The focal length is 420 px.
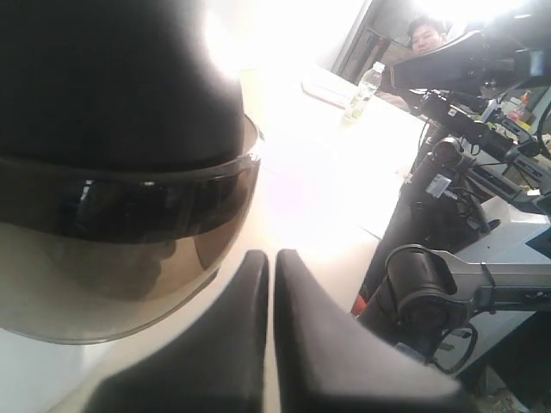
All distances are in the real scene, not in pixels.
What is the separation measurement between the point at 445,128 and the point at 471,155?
0.324ft

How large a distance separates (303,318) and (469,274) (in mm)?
498

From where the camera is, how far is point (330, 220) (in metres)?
0.86

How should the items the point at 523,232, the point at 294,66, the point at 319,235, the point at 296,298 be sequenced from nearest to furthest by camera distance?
the point at 296,298 → the point at 319,235 → the point at 523,232 → the point at 294,66

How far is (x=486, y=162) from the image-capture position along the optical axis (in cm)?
108.7

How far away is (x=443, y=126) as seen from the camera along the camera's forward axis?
1.08m

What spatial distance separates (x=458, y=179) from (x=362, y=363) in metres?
1.15

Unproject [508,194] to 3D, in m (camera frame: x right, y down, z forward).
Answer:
(0.597, 0.017, 1.088)

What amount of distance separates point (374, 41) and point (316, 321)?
324.2 centimetres

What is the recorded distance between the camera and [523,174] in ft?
3.47

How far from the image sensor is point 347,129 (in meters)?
1.40

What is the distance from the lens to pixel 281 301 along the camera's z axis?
97 mm

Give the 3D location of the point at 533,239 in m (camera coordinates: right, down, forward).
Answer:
(0.698, 0.141, 1.151)

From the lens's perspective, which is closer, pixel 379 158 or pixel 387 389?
pixel 387 389

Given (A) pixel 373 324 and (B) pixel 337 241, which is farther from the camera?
(B) pixel 337 241

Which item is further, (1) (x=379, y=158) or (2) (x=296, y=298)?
(1) (x=379, y=158)

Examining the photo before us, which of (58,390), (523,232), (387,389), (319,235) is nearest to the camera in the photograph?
(387,389)

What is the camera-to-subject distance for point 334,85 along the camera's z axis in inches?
71.40

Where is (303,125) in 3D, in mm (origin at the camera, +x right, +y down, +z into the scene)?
(90, -186, 1264)

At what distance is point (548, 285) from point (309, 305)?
0.57m

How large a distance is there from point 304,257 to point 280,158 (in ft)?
1.13

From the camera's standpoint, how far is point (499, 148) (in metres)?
1.03

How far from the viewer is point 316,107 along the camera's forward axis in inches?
57.94
